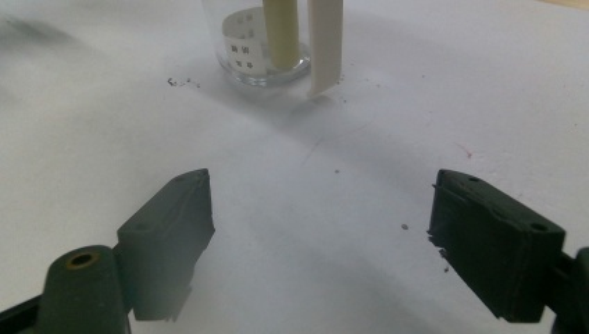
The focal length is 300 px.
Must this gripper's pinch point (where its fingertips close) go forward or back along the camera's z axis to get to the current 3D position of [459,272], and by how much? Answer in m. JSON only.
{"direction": "back", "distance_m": 0.026}

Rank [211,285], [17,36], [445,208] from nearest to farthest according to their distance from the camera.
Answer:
[445,208] → [211,285] → [17,36]

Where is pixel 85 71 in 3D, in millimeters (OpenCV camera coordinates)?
(-176, -81, 254)

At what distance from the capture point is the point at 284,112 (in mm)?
206

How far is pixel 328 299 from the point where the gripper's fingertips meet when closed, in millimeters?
50

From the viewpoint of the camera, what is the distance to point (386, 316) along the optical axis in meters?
0.122

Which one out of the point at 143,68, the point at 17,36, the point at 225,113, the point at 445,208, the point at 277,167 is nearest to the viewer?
the point at 445,208

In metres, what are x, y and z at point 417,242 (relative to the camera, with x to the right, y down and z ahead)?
(0.058, 0.035, 0.141)

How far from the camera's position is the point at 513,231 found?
6.8 cm

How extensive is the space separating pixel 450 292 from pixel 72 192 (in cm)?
20.2

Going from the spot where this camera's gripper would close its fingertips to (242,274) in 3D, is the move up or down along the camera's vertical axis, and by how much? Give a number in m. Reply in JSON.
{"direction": "down", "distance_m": 0.040}

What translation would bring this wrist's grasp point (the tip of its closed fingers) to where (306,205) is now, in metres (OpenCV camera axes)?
(-0.002, 0.011, 0.045)

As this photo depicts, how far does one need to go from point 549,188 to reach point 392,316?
111mm

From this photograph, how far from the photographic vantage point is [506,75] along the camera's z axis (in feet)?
0.718

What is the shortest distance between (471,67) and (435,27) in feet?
0.218

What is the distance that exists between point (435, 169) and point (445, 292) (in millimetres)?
68

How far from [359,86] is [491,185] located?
14.9 cm

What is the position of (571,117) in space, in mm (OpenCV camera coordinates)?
(174, -31, 188)

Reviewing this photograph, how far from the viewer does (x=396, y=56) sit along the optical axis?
24.3 cm

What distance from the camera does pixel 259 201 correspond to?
0.528 feet

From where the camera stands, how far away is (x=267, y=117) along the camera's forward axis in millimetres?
203

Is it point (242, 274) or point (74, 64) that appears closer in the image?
point (242, 274)

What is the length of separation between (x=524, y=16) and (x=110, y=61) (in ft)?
1.233

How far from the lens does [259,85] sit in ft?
0.745

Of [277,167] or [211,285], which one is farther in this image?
[277,167]

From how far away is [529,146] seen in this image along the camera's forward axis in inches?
6.85

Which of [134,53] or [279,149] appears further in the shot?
[134,53]
